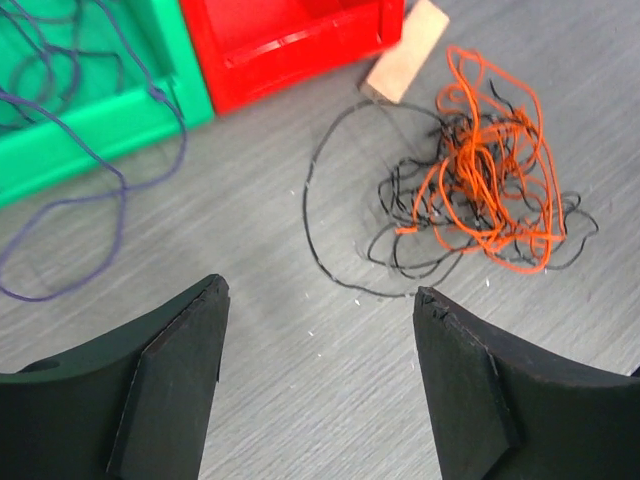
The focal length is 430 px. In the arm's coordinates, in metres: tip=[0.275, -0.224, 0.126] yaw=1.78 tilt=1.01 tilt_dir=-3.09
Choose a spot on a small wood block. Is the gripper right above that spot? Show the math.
Small wood block: at (398, 65)
Where the gripper would land: (275, 292)
Error right in the image ≈ 0.073 m
Error up in the image ≈ 0.142 m
Image right, in the arm's axes = (cos(yaw), sin(yaw)) = (cos(1.78), sin(1.78)) = (-0.208, 0.978)
Image up, in the arm's axes = (-sin(yaw), cos(yaw)) = (-0.978, -0.208)
Move = error right × image right + error up × image up = 0.073 × (-0.208, 0.978) + 0.142 × (-0.978, -0.208) = (-0.154, 0.042) m
Goal = tip + move = (0.275, -0.224) + (-0.154, 0.042) = (0.121, -0.182) m
Distance to move = √((-0.154)² + 0.042²) = 0.160 m
Lined up (within 0.02 m)? 0.160 ≥ 0.02, so no
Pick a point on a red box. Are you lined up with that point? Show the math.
Red box: at (268, 42)
Where the gripper would land: (275, 292)
Error right in the image ≈ -0.013 m
Error up in the image ≈ 0.125 m
Image right, in the arm's axes = (cos(yaw), sin(yaw)) = (cos(1.78), sin(1.78)) = (-0.208, 0.978)
Image up, in the arm's axes = (-sin(yaw), cos(yaw)) = (-0.978, -0.208)
Move = error right × image right + error up × image up = -0.013 × (-0.208, 0.978) + 0.125 × (-0.978, -0.208) = (-0.120, -0.039) m
Goal = tip + move = (0.275, -0.224) + (-0.120, -0.039) = (0.155, -0.263) m
Distance to move = √((-0.120)² + (-0.039)²) = 0.126 m
Lined up (within 0.02 m)? 0.126 ≥ 0.02, so no
